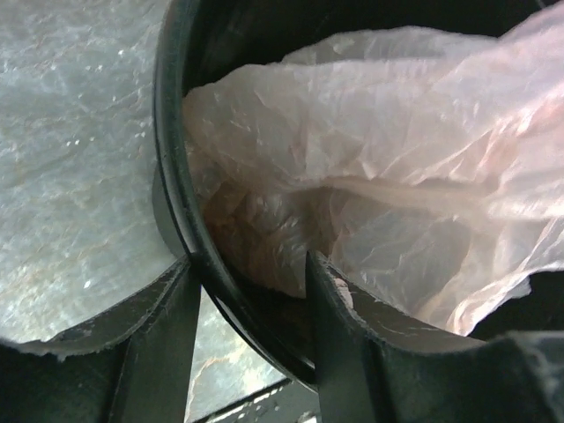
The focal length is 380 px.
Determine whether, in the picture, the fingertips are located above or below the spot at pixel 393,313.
above
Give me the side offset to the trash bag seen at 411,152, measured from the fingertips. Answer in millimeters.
right 58 mm
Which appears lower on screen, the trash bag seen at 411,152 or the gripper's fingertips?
the gripper's fingertips
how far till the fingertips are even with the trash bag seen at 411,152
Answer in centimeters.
approx. 2.3 cm
